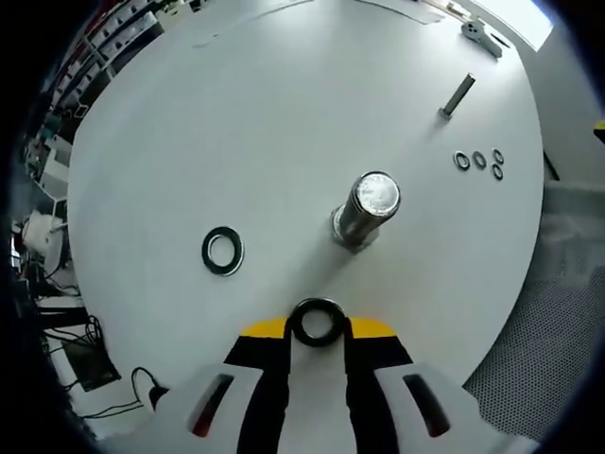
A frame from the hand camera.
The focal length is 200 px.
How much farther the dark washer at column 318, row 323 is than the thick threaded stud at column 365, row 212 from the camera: 5.7 cm.
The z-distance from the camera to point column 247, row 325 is 12.8 cm.
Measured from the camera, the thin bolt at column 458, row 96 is 11.9 cm away.
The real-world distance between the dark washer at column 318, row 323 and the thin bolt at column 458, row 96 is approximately 23.1 cm.
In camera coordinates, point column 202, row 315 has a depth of 13.0 cm.
